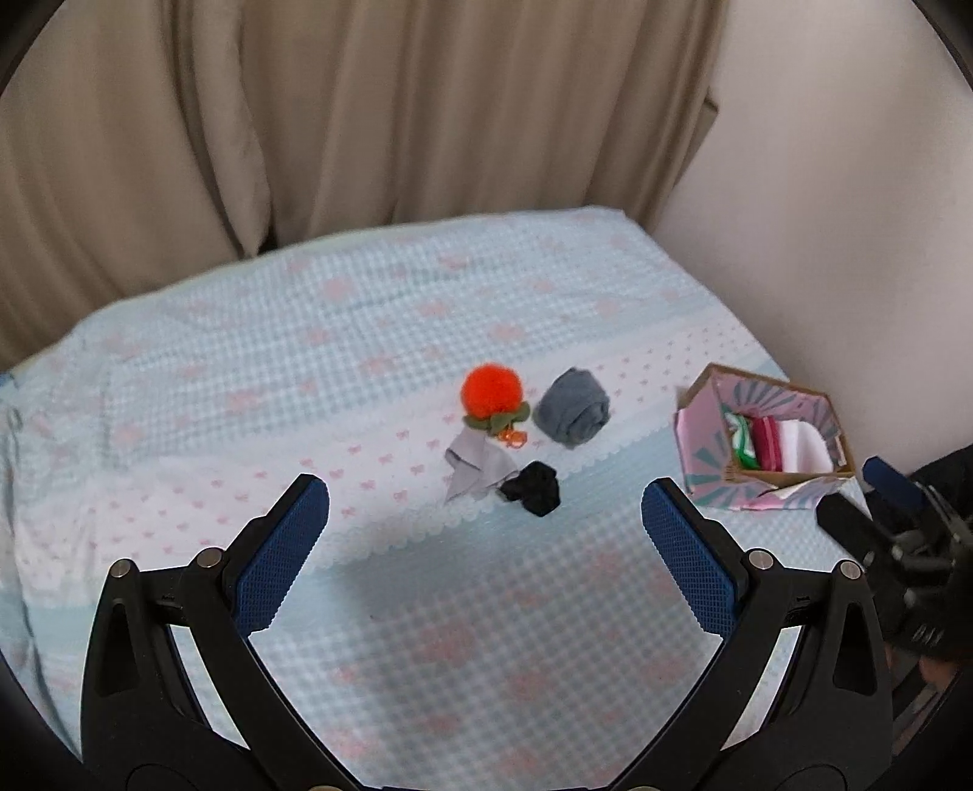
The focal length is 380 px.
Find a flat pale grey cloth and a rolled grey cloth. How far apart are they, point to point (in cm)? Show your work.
Flat pale grey cloth: pixel (478, 465), depth ≈ 42.8 cm
Rolled grey cloth: pixel (571, 407), depth ≈ 44.1 cm
Difference in the image plane ≈ 13.0 cm
Depth difference = 44.1 − 42.8 = 1.3 cm
Straight-line distance = √(difference in the image plane² + depth difference²) = √(13.0² + 1.3²) = 13.1 cm
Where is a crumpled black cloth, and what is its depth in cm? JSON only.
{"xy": [532, 487], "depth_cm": 40.3}
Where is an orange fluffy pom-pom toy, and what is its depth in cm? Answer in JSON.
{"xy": [489, 394], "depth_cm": 44.8}
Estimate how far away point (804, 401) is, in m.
0.459
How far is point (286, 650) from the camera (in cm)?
25.8
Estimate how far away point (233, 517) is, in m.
0.334
